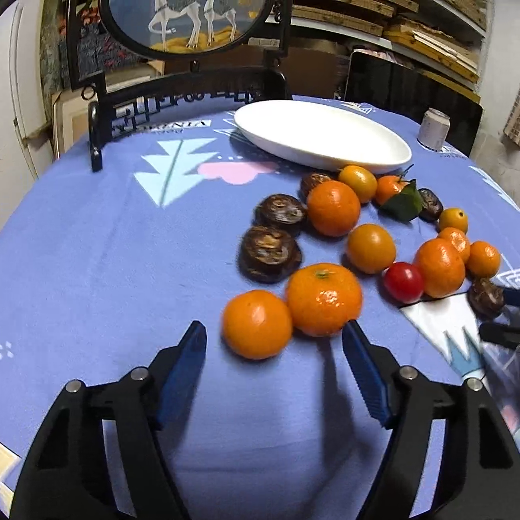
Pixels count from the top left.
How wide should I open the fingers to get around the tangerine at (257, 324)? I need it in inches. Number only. 1.5
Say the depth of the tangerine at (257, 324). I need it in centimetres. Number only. 11.4
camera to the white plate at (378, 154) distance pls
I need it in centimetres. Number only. 32.0
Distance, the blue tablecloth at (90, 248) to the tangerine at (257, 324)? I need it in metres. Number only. 0.163
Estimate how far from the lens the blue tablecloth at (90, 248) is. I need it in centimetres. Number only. 16.6
